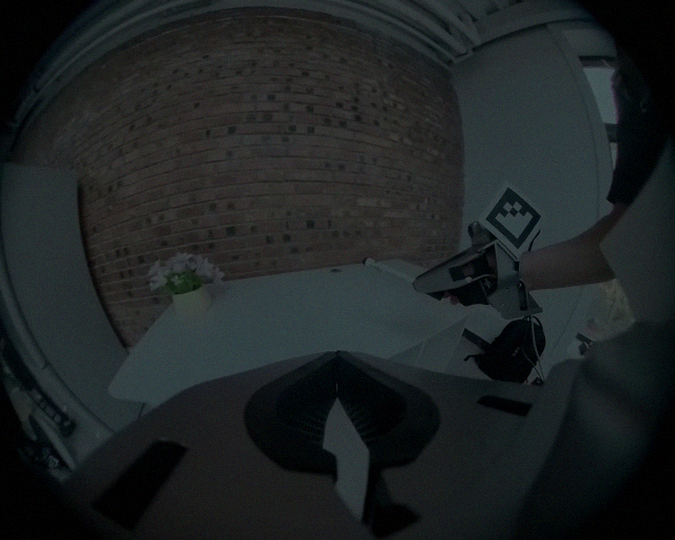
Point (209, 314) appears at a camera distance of 0.434 meters.
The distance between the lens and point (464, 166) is 1.030 meters.
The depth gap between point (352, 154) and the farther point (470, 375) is 0.123 meters.
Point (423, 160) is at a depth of 0.885 meters.
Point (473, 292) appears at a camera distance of 0.202 meters.
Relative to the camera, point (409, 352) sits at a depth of 0.538 meters.
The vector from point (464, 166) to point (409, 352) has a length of 1.581 meters.
